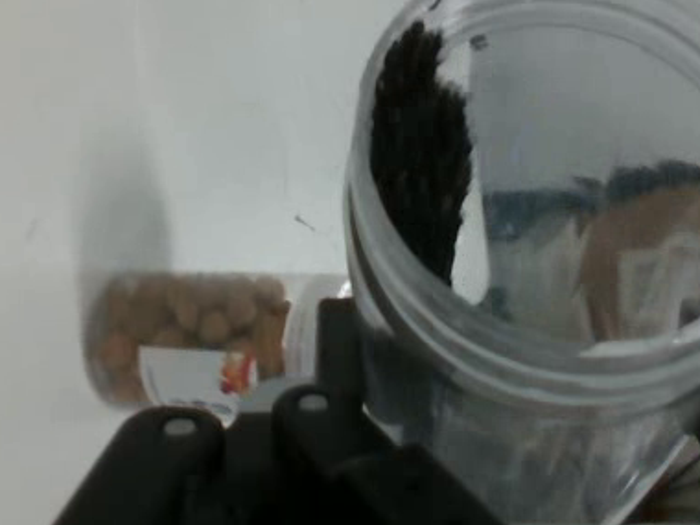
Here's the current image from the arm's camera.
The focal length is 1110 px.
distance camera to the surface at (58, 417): 46.6 centimetres
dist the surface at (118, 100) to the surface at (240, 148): 9.6 centimetres
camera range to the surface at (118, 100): 49.6 centimetres
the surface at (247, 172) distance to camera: 58.4 centimetres
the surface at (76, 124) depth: 47.2 centimetres
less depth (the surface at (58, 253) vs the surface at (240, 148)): The surface at (58, 253)
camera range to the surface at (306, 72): 63.7 centimetres
